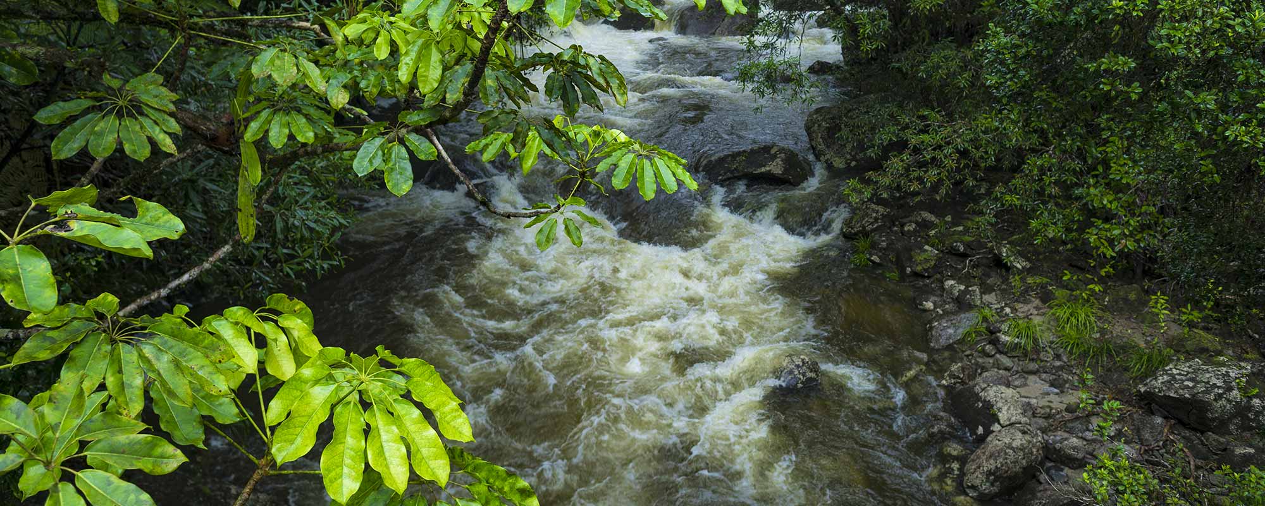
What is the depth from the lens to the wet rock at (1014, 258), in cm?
607.0
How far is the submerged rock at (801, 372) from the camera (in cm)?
534.0
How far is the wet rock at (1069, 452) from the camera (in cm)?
428.1
